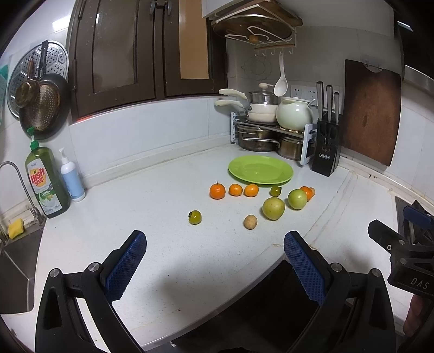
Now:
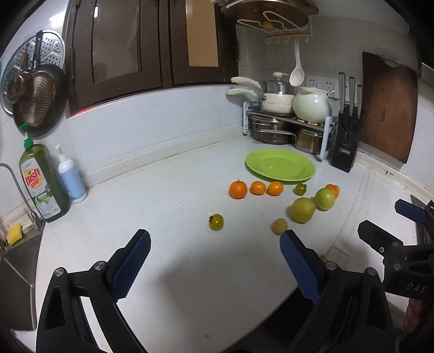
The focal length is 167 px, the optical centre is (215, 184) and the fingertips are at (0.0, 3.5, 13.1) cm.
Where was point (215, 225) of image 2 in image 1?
[194, 220]
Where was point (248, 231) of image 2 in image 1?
[222, 226]
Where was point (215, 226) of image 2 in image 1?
[193, 221]
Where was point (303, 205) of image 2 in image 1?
[272, 204]
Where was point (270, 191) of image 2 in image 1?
[246, 192]
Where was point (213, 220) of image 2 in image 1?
[192, 215]
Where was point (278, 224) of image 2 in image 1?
[248, 220]
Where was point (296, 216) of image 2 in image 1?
[266, 213]
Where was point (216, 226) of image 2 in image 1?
[194, 220]
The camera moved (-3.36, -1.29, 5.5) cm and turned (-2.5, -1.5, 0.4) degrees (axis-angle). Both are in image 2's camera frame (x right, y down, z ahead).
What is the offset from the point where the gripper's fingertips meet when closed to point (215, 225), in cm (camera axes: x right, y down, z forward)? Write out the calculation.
In image 1: (194, 220)
Lens distortion: small
Corrected for the turn = (194, 220) rotated by (2.5, 1.5, -0.4) degrees = (199, 212)
Shift in x = 199 - 215 = -16 px
Pixels from centre = 199 - 215 = -16 px
Depth = (focal length * move right - pixels from centre * move ahead) / shift = (167 * (-3.36) - (-16) * 5.5) / (-16) = (-561.12 - (-88)) / (-16) = -473.12 / (-16) = 29.6 cm
Right of the camera: about 0.1 cm
Down from the camera: about 7.5 cm
From the fingertips = (right, down, depth) - fingertips = (0.1, 7.5, 29.6) - (0.0, 3.5, 13.1) = (0.1, 4.0, 16.5) cm
Between the fingers? no
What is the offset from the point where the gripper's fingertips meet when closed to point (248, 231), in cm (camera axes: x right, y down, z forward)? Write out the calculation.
In image 1: (222, 226)
Lens distortion: too large to triangulate
Depth: about 28.9 cm
Right of the camera: about 6.0 cm
Down from the camera: about 8.6 cm
From the fingertips = (right, down, depth) - fingertips = (6.0, 8.6, 28.9) - (0.0, 3.5, 13.1) = (6.0, 5.1, 15.8) cm
Between the fingers? no
